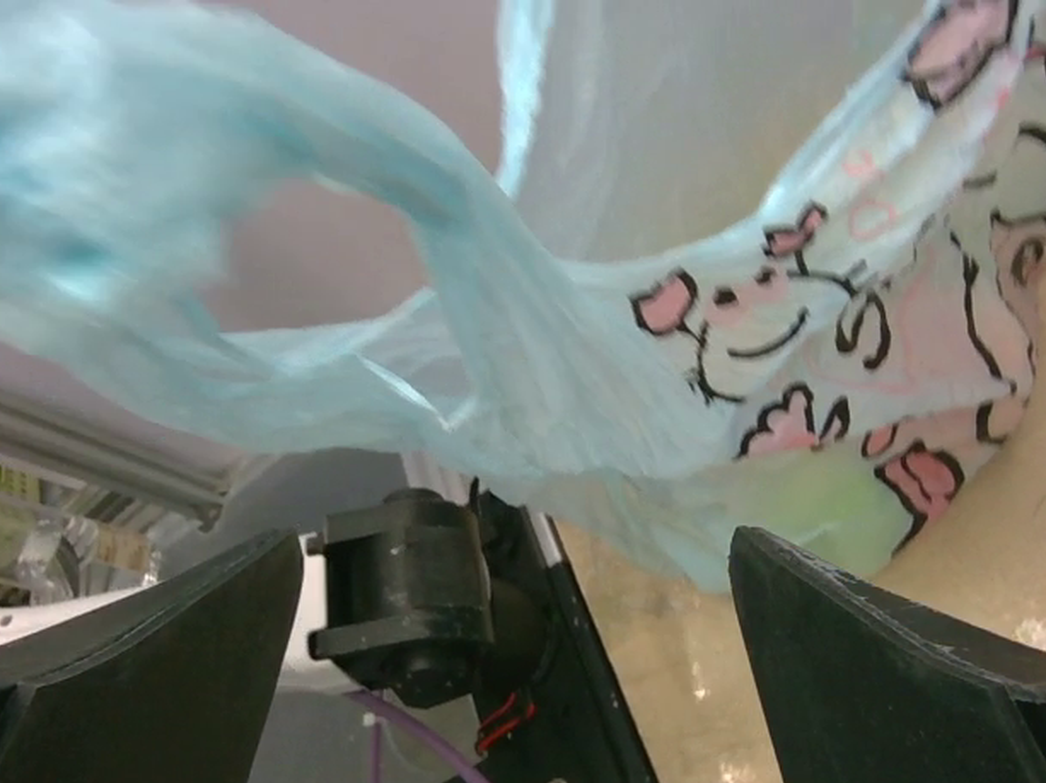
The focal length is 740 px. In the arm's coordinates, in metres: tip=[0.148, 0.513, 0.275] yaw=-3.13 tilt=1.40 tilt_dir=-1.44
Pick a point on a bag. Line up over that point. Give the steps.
Bag: pixel (685, 384)
Going straight down, the gripper lands at: (834, 724)
Error right in the picture ≈ 0.023 m (measured parallel to the ground, though from here the point appears left of the landing spot)
Error up in the picture ≈ 0.062 m
Picture right, in the arm's axes = (cos(yaw), sin(yaw)) = (cos(-3.13), sin(-3.13)) = (-1.000, -0.012)
Picture up, in the arm's axes = (-sin(yaw), cos(yaw)) = (0.012, -1.000)
Move = error right × picture right + error up × picture up = 0.023 × (-1.000, -0.012) + 0.062 × (0.012, -1.000) = (-0.022, -0.062) m
Target = tip + move = (0.148, 0.513) + (-0.022, -0.062) = (0.126, 0.451) m
Distance to move = √((-0.022)² + (-0.062)²) = 0.066 m
Lined up to begin with (within 0.02 m)? 0.066 ≥ 0.02, so no
